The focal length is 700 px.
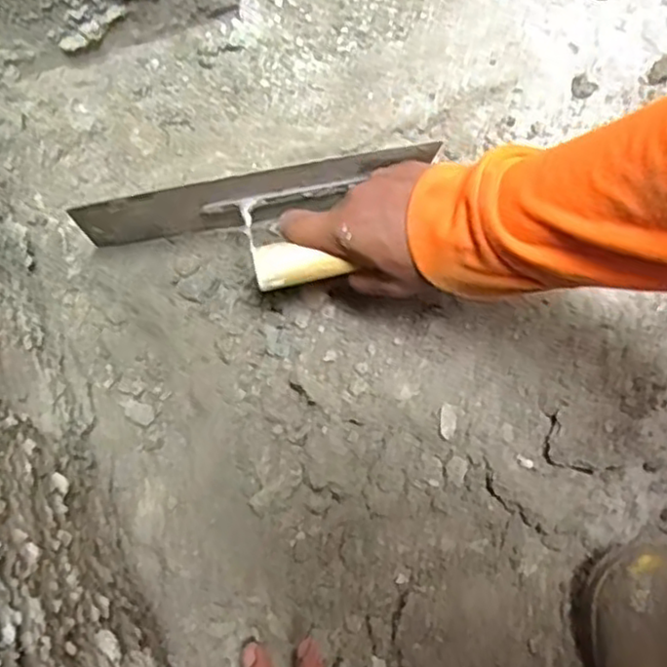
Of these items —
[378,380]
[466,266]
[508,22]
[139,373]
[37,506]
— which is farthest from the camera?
[508,22]

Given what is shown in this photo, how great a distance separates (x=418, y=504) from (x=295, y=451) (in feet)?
0.32

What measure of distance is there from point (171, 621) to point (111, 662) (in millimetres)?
135

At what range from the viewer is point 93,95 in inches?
22.09

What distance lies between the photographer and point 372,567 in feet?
1.62

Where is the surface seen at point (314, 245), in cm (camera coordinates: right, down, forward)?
(-1.3, -5.9, 47.3)

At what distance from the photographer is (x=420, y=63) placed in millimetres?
601

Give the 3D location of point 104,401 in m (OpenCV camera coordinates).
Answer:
(-0.155, 0.046, 0.478)

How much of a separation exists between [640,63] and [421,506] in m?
0.44

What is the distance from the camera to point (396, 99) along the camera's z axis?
58.8 cm

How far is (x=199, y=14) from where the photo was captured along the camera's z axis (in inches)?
22.04

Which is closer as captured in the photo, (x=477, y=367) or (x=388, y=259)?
(x=388, y=259)

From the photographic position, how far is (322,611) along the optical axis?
18.91 inches

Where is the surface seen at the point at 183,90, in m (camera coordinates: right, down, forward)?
(-0.122, -0.198, 0.572)

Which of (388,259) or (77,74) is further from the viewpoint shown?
(77,74)

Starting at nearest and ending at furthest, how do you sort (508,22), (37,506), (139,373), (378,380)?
(37,506), (139,373), (378,380), (508,22)

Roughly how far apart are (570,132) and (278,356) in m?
0.34

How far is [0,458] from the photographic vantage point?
275mm

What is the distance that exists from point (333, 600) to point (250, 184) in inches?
11.41

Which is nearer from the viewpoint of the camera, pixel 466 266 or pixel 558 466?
pixel 466 266

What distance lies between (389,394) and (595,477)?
16.7cm

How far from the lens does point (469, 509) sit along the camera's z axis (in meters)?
0.51

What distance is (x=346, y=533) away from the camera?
49.5 cm
